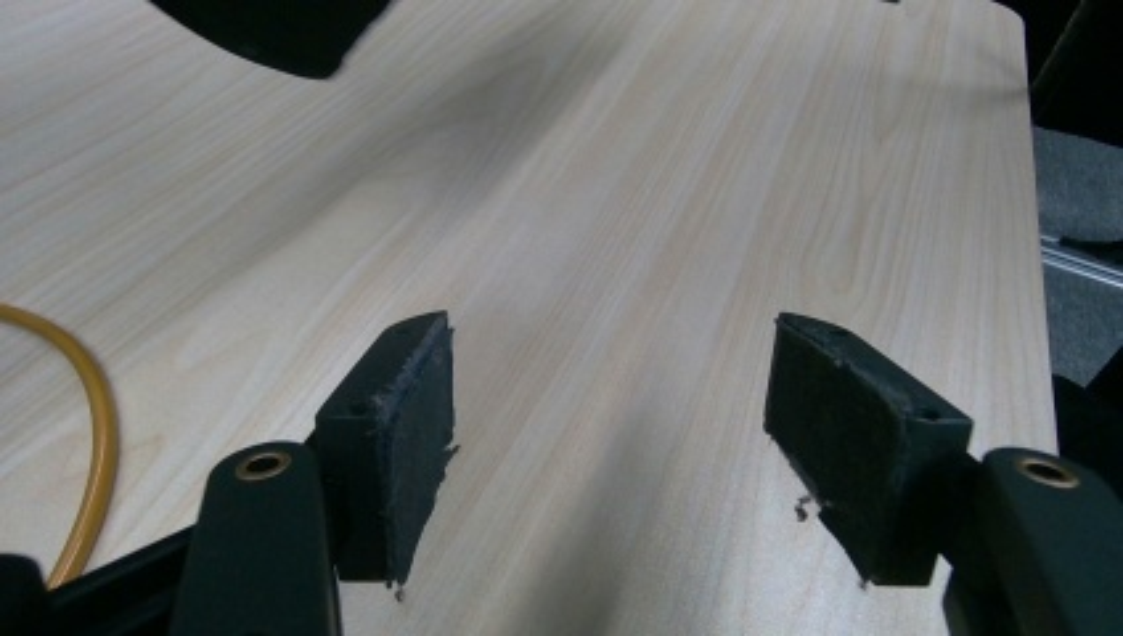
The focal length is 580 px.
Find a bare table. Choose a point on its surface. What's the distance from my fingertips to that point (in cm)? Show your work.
Where the fingertips would meet: pixel (610, 356), depth ≈ 11.4 cm
Bare table: pixel (687, 170), depth ≈ 24.6 cm
Ahead = object depth − fingertip depth = 24.6 − 11.4 = 13.2 cm
Right of the fingertips ≈ 4.4 cm
Down from the fingertips ≈ -7.1 cm
Straight-line distance = √(ahead² + right² + down²) = √(13.2² + 4.4² + (-7.1)²) = 15.6 cm
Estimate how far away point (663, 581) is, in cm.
14.5
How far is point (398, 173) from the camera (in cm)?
23.6
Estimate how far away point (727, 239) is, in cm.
22.2
